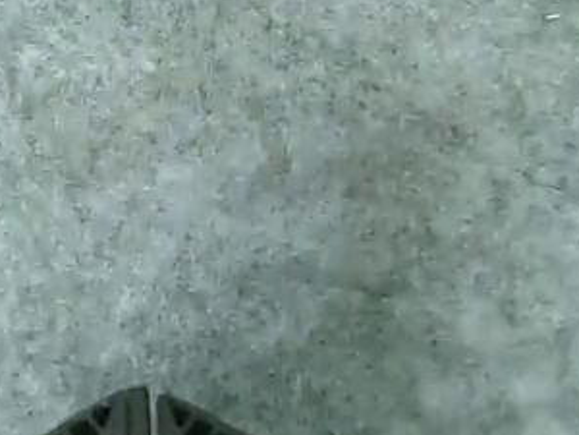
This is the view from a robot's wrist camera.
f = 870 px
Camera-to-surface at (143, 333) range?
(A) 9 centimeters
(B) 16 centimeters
B
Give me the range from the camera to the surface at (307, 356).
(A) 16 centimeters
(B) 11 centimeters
A
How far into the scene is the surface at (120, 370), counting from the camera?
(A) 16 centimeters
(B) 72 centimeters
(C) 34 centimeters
A
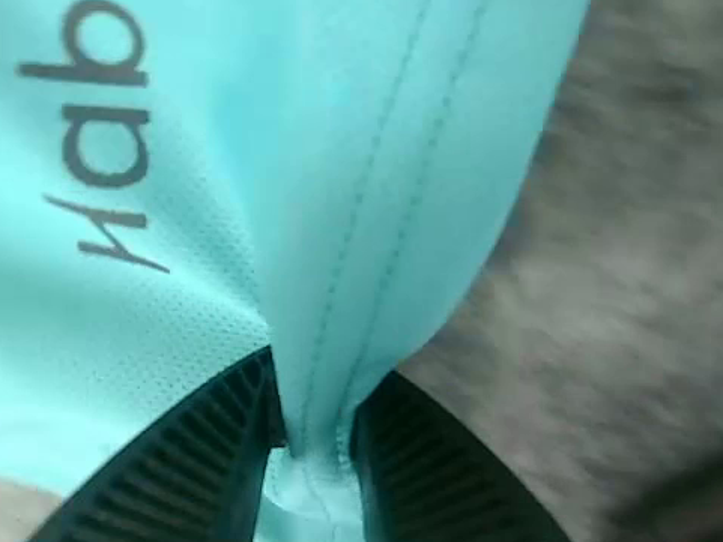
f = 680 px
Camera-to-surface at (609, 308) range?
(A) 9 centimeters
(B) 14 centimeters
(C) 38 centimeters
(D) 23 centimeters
B
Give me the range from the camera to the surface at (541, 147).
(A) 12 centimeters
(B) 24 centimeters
A
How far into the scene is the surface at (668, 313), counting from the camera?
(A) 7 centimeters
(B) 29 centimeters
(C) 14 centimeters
C
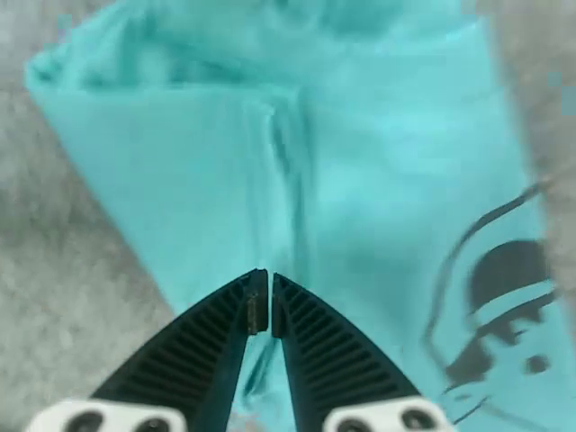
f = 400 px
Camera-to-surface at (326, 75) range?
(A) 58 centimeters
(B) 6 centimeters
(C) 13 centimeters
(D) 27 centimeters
C
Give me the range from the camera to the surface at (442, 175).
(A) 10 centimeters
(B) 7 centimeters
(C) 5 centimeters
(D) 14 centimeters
D
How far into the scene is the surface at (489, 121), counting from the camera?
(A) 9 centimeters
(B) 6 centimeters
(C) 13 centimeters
C
